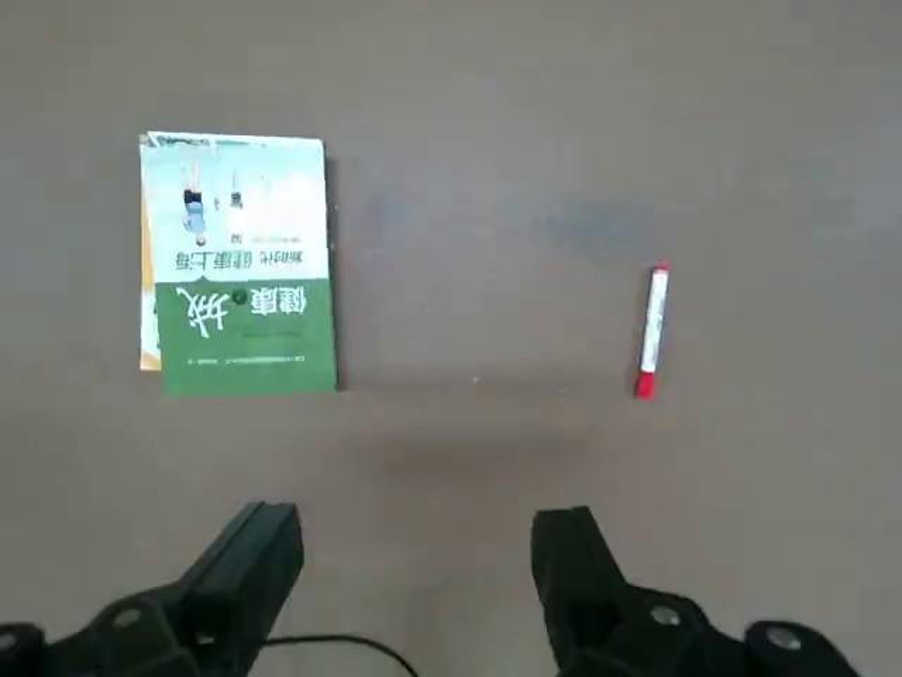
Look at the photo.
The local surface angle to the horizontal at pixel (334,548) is 0 deg.
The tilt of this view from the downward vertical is 7 deg.
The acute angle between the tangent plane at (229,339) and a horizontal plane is 1 deg.
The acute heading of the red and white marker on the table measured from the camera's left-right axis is 85 deg.
